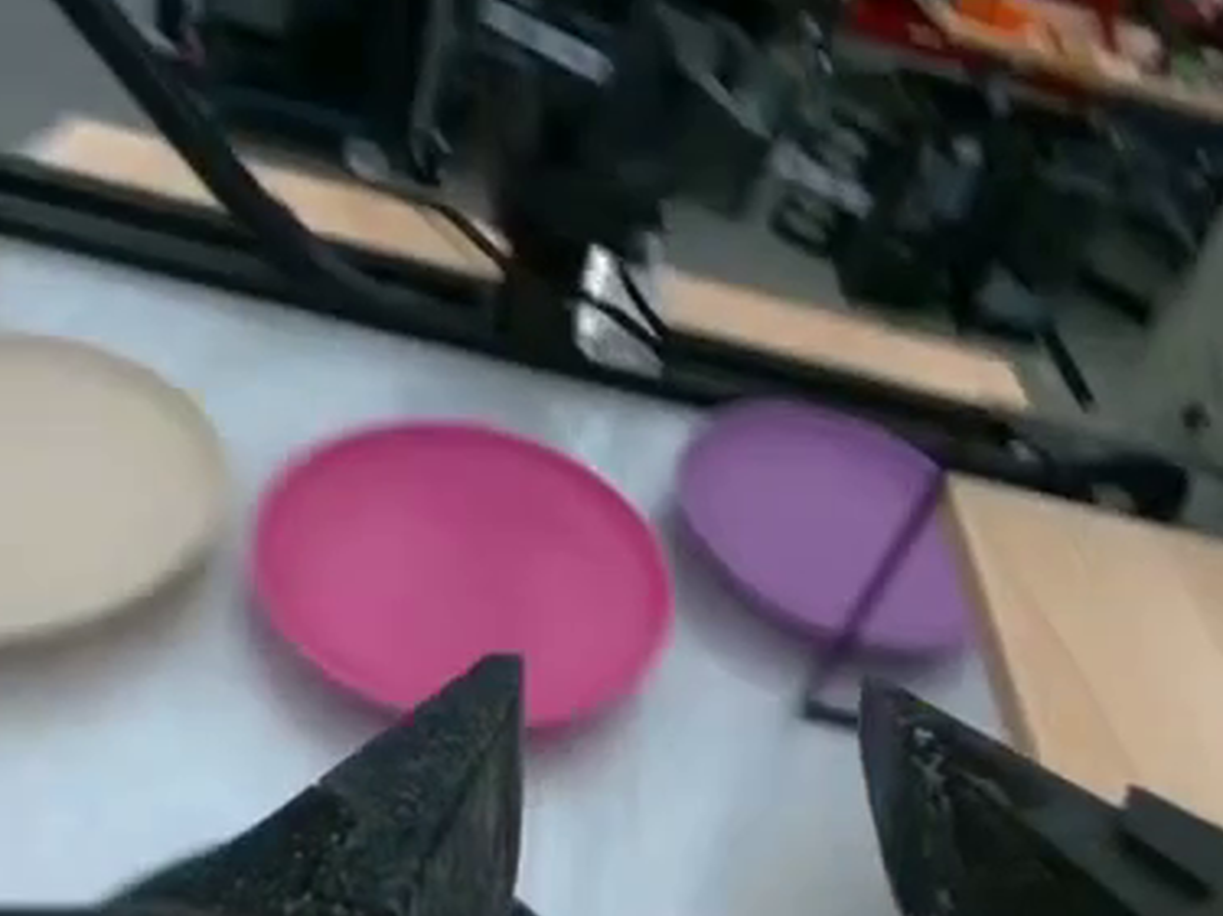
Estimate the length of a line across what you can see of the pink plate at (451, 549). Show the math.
True size ~ 18.7 cm
Edges: (256, 546), (671, 595)
Size in pixels = sqrt((671 - 256)**2 + (595 - 546)**2) = 418 px
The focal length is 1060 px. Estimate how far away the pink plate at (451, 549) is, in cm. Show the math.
Depth = focal length * true size / size in pixels = 1060 * 18.7 / 418 = 47.4 cm
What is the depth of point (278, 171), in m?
0.725
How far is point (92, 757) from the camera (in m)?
0.380
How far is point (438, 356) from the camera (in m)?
0.621
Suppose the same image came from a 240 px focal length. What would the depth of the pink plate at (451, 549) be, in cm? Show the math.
Depth = focal length * true size / size in pixels = 240 * 18.7 / 418 = 10.7 cm
